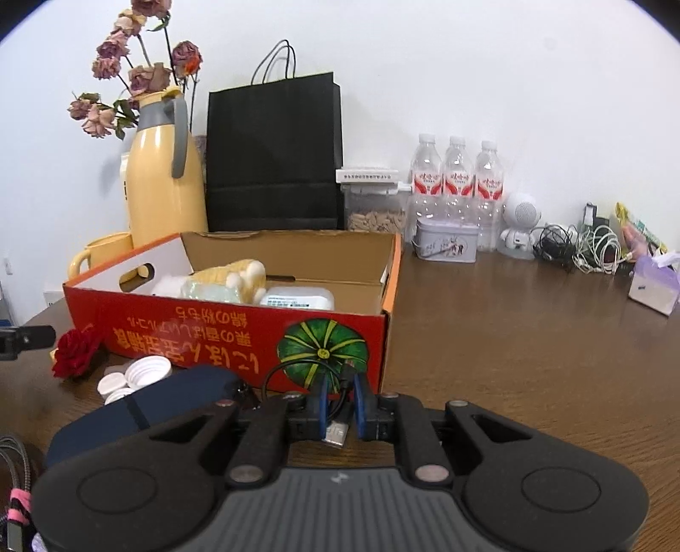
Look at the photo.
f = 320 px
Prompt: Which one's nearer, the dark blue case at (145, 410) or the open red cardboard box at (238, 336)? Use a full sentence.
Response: Of the dark blue case at (145, 410) and the open red cardboard box at (238, 336), the one in front from the camera's view is the dark blue case.

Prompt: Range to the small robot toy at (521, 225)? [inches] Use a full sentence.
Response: Along the camera's viewing axis, the small robot toy at (521, 225) is 21.4 inches out.

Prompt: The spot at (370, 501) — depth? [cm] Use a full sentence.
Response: The range from the camera to the spot at (370, 501) is 4.8 centimeters.

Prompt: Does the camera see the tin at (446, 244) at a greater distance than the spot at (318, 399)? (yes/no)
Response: yes

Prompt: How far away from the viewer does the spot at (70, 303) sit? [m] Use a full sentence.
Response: The range from the camera to the spot at (70, 303) is 0.238 meters.

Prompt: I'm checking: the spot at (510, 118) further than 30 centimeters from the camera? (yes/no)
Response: yes

